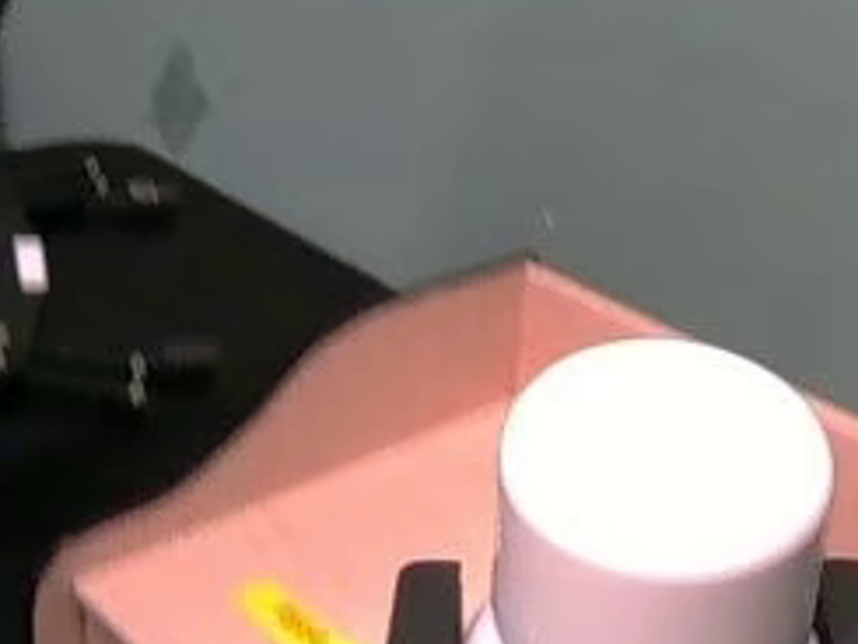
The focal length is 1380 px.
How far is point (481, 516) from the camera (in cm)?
43.4
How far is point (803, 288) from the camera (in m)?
0.590
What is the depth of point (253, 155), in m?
0.871
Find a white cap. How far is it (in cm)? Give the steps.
Position in the image: (663, 477)
Edge pixels: (497, 524), (822, 542)
Size in pixels = √((822 - 497)² + (542 - 524)²) = 325 px
Actual size ≈ 3.1 cm
Depth = focal length × actual size / size in pixels = 1380 × 3.1 / 325 = 13.2 cm
